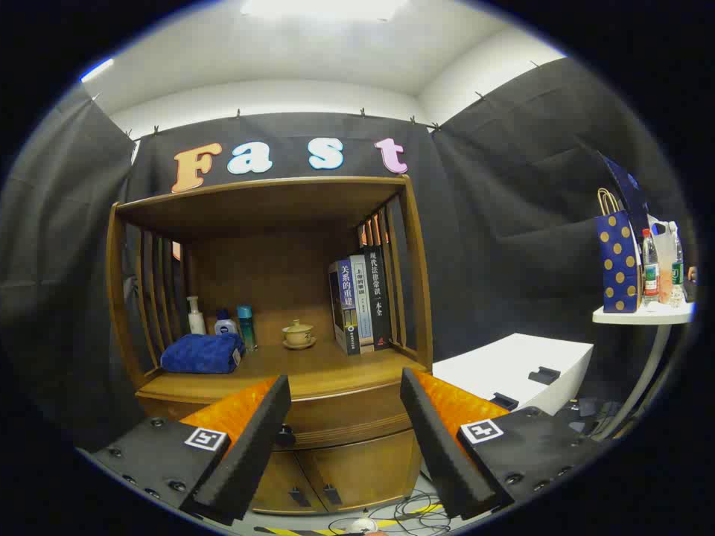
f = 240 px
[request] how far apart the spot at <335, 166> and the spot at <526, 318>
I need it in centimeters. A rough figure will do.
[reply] about 137 cm
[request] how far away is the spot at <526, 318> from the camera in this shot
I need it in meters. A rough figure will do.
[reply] about 0.98 m
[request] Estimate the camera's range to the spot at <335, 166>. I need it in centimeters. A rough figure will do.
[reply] about 125 cm
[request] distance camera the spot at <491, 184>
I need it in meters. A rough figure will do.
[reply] about 1.14 m
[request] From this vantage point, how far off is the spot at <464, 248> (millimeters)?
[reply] about 1368 mm
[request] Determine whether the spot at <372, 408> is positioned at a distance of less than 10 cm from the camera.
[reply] no
